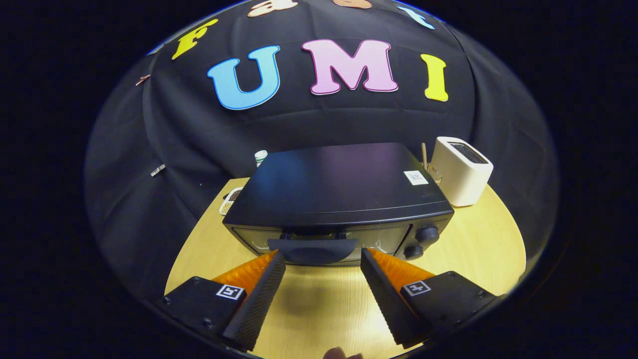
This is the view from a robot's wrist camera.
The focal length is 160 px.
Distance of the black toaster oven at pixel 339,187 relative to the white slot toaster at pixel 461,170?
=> 37.0 cm
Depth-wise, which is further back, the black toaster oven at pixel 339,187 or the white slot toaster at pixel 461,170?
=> the white slot toaster
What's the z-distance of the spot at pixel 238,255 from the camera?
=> 35.4 cm
